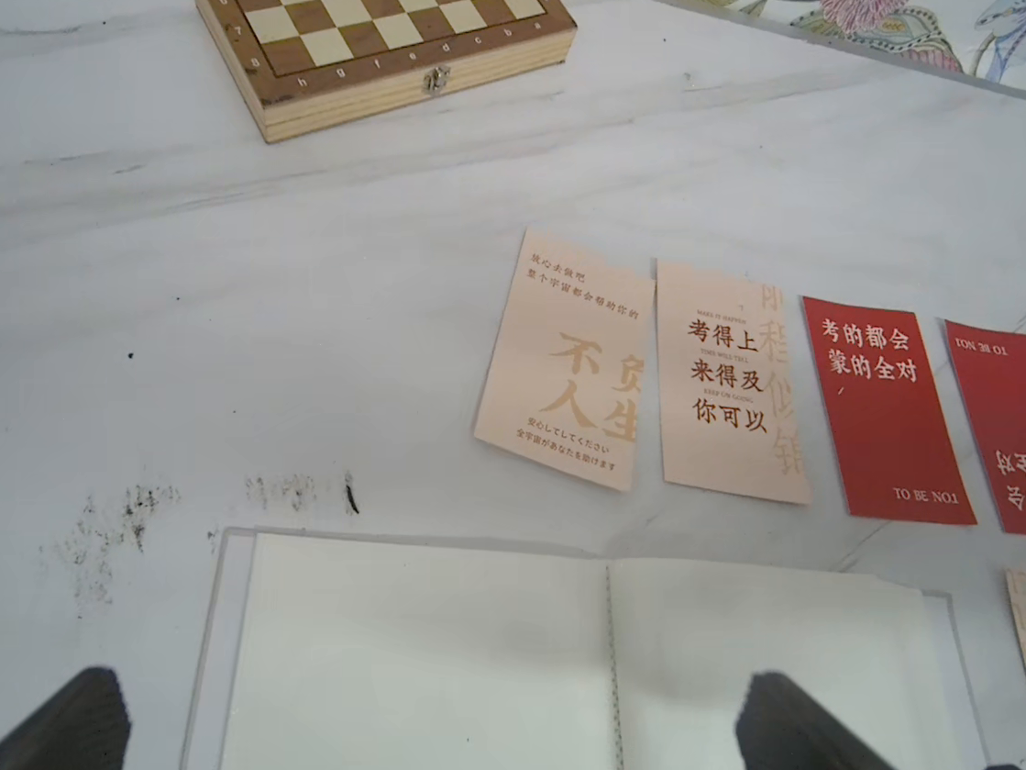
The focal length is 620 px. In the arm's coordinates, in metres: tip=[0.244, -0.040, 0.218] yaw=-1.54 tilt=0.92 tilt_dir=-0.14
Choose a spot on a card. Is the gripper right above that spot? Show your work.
Card: at (731, 439)
Going straight down, the gripper lands at: (356, 682)
Gap right in the image ≈ 0.218 m
Gap up in the image ≈ 0.123 m
Image right, in the arm's axes = (cos(yaw), sin(yaw)) = (cos(-1.54), sin(-1.54)) = (0.031, -1.000)
Image up, in the arm's axes = (-sin(yaw), cos(yaw)) = (1.000, 0.031)
Move = gap right × image right + gap up × image up = 0.218 × (0.031, -1.000) + 0.123 × (1.000, 0.031) = (0.130, -0.214) m
New position = tip + move = (0.244, -0.040) + (0.130, -0.214) = (0.374, -0.254) m
Distance to move = √(0.130² + (-0.214)²) = 0.250 m
Lined up (within 0.02 m)? 0.250 ≥ 0.02, so no
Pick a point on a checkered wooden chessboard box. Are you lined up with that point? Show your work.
Checkered wooden chessboard box: at (352, 26)
Going straight down, the gripper lands at: (356, 682)
Gap right in the image ≈ -0.026 m
Gap up in the image ≈ 0.357 m
Image right, in the arm's axes = (cos(yaw), sin(yaw)) = (cos(-1.54), sin(-1.54)) = (0.031, -1.000)
Image up, in the arm's axes = (-sin(yaw), cos(yaw)) = (1.000, 0.031)
Move = gap right × image right + gap up × image up = -0.026 × (0.031, -1.000) + 0.357 × (1.000, 0.031) = (0.356, 0.037) m
New position = tip + move = (0.244, -0.040) + (0.356, 0.037) = (0.600, -0.003) m
Distance to move = √(0.356² + 0.037²) = 0.358 m
Lined up (within 0.02 m)? 0.358 ≥ 0.02, so no
